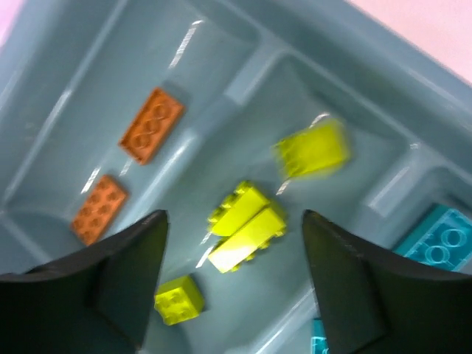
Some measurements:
<question>How far should the hand move laterally to line up with the orange brick seen at (148, 132) in cm? Digits only. Positive means right.</question>
<answer>-7.5</answer>
<question>From the jaws, how far left or right is the yellow-orange lego seen at (179, 300) in cm? Digits only. Count right as positive.</question>
<answer>-4.6</answer>
<question>What advance is still needed to bring the fingertips level with the orange brick seen at (148, 132) in cm? Digits only.</question>
<answer>11.2</answer>
<question>Guess how far the yellow-orange lego seen at (179, 300) is from the lens. (Unit: cm) Digits only.</question>
<answer>24.9</answer>
